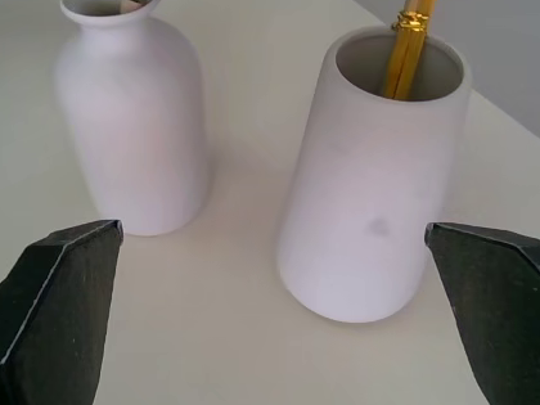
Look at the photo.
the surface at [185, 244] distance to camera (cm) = 30.1
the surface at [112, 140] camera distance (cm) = 24.8
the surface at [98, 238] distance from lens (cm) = 8.6
